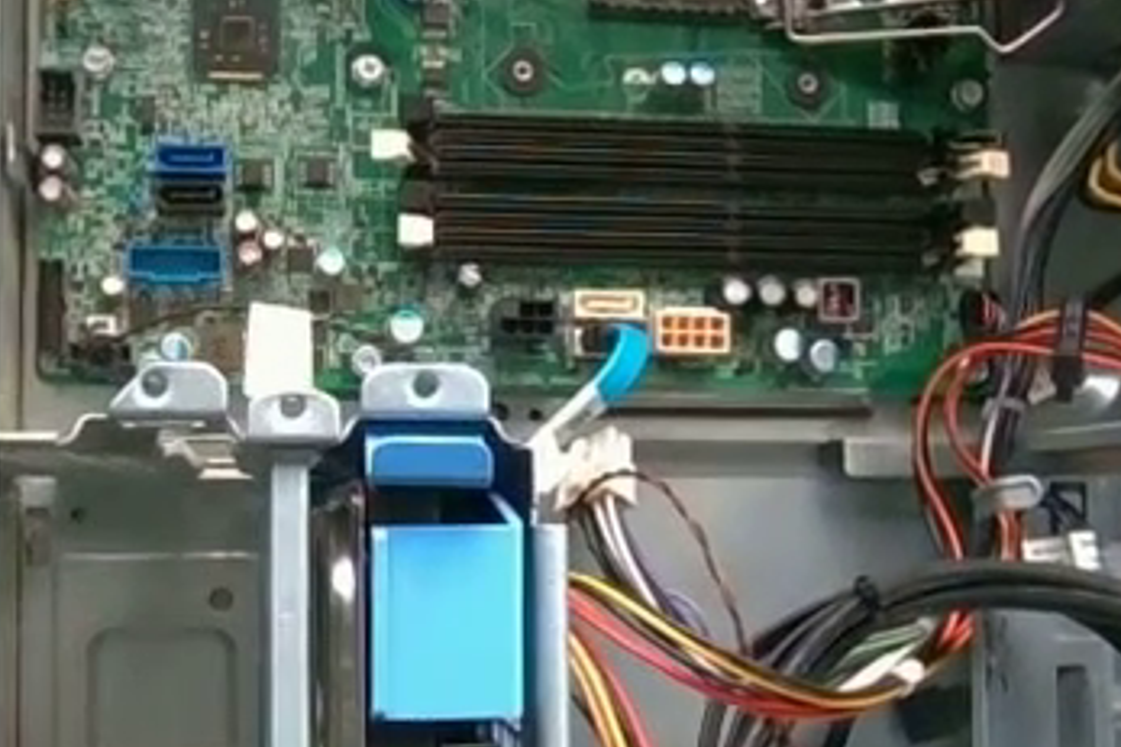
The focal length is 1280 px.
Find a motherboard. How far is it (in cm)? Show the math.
Location: (453, 50)
Opposite edges: (43, 8), (986, 44)
Size in pixels = √((986 - 43)² + (44 - 8)²) = 944 px
Actual size ≈ 24.2 cm
Distance from the camera = focal length × actual size / size in pixels = 1280 × 24.2 / 944 = 32.8 cm
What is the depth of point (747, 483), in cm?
33.7
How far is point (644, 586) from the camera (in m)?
0.298
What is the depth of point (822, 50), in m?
0.331
